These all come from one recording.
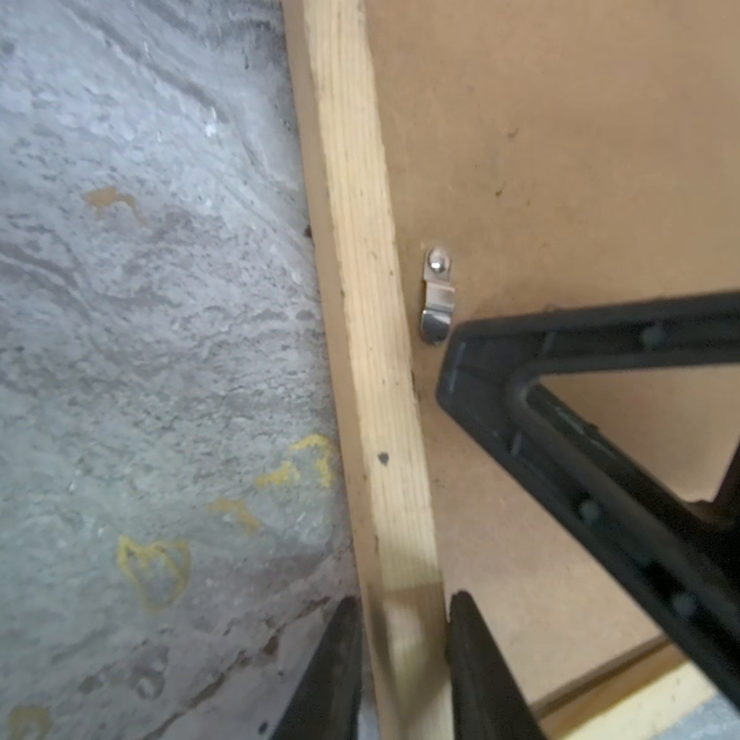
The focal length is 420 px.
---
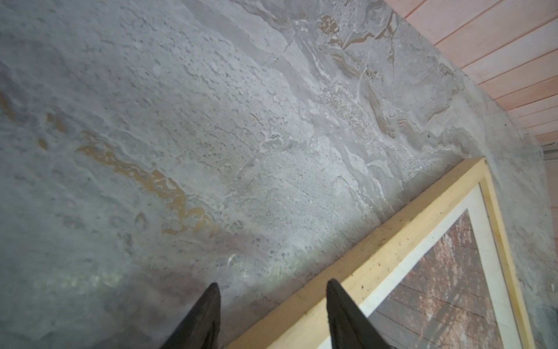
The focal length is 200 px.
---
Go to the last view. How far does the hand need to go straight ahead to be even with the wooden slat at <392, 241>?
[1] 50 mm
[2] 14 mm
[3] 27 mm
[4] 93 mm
[1] 50 mm
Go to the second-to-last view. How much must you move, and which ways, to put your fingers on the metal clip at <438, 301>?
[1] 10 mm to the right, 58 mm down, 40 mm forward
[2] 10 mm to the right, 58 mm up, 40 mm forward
[2] 10 mm to the right, 58 mm up, 40 mm forward
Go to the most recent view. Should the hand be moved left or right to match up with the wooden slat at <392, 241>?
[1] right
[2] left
[1] right
